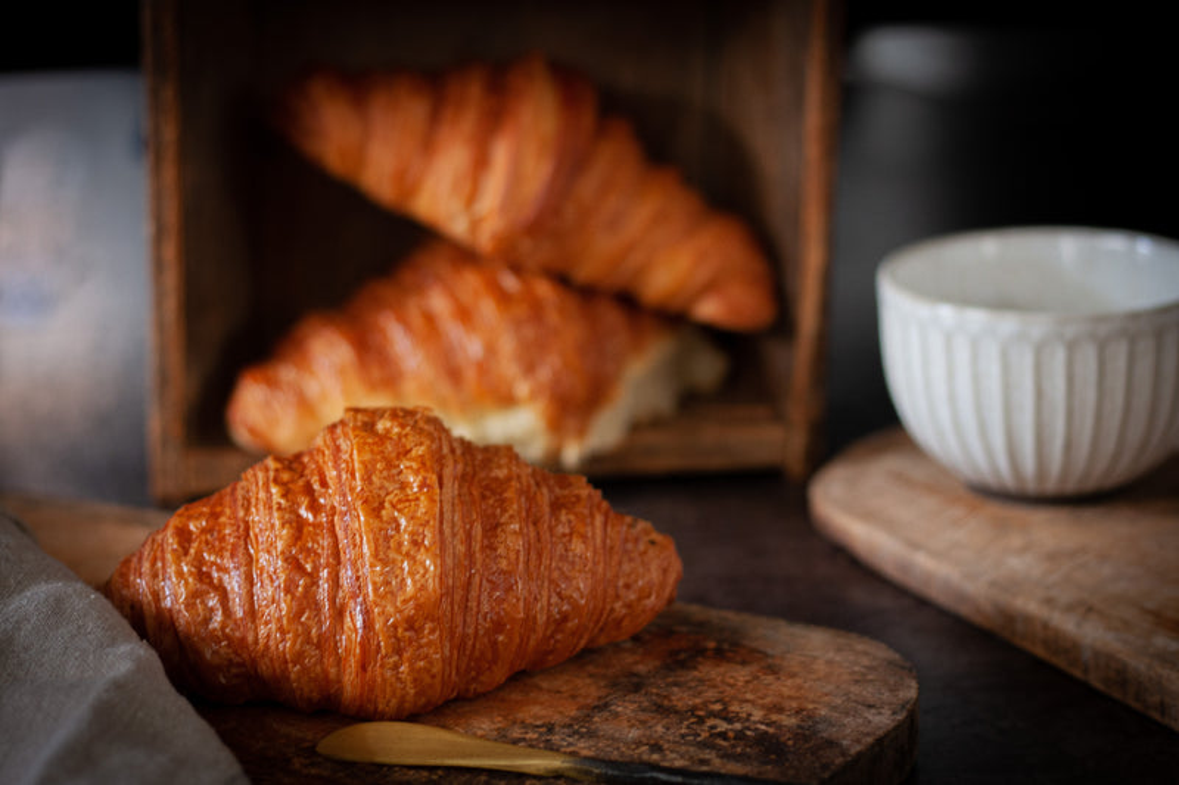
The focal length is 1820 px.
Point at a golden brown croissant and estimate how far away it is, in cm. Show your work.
Pixel: (391, 573)
Edges: (108, 595), (674, 551)
Apparent size = √((674 - 108)² + (595 - 551)²) = 568 px
Physical size ≈ 14.5 cm
Distance = focal length × physical size / apparent size = 1820 × 14.5 / 568 = 46.5 cm
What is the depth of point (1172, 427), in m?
0.59
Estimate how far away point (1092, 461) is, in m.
0.59
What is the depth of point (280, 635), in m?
0.45
